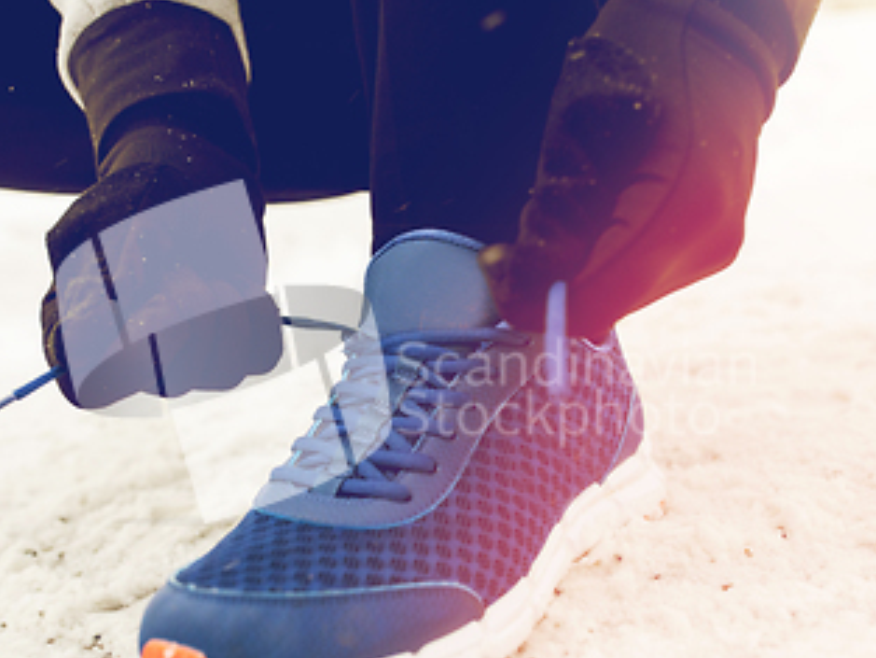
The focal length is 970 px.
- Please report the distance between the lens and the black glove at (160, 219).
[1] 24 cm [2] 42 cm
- 2
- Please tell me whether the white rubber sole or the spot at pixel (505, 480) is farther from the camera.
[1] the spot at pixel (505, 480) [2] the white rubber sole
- 1
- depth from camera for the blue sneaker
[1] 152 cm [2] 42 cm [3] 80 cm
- 2
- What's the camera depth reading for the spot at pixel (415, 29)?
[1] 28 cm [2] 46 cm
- 2
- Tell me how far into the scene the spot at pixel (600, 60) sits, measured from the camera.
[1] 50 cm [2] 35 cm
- 2
